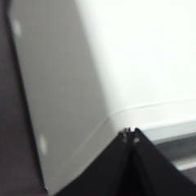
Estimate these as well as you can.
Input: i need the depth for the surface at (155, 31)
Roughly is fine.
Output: approx. 9 in
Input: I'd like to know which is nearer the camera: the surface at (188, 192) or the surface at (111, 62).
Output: the surface at (188, 192)
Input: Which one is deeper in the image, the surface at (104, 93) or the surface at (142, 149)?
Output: the surface at (104, 93)
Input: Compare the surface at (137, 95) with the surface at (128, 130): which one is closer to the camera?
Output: the surface at (128, 130)
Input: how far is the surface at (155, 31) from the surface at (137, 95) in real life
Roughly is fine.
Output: approx. 2 in
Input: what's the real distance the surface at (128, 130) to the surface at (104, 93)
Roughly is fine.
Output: approx. 3 in
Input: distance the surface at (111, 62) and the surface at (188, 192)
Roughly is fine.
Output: approx. 5 in
